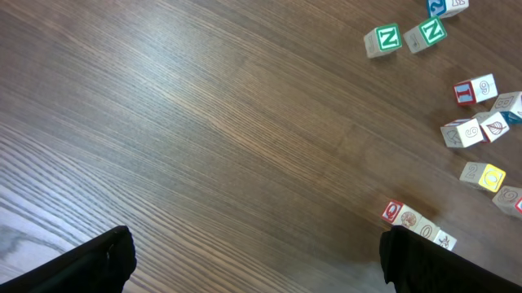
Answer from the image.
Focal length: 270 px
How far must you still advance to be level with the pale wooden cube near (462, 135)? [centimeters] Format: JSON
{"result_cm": 23.6}
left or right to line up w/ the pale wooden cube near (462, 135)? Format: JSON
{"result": "right"}
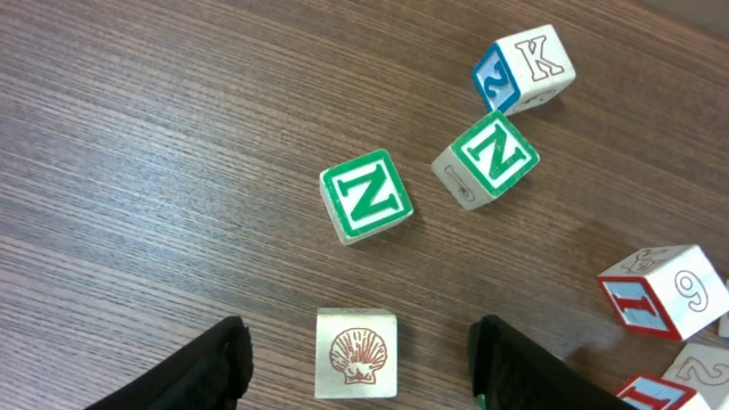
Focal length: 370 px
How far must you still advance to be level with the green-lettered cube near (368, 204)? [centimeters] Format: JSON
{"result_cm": 6.1}
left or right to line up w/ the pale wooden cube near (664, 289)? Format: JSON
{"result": "right"}
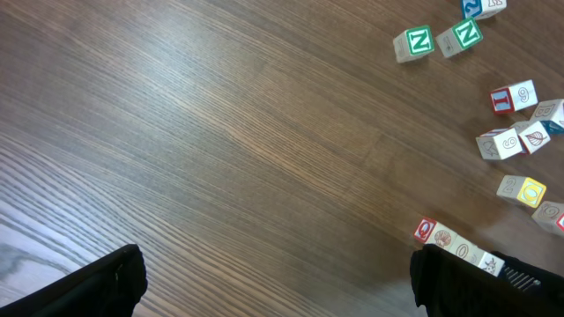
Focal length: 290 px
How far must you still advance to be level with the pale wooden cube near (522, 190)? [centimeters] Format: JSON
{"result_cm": 21.6}
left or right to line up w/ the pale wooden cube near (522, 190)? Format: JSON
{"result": "right"}
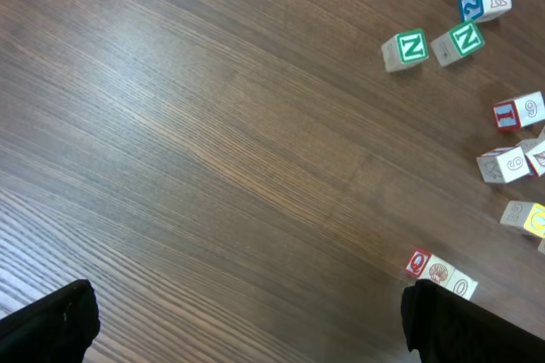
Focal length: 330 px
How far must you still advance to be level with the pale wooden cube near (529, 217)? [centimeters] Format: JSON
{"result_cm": 21.7}
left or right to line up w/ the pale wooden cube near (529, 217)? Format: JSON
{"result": "right"}
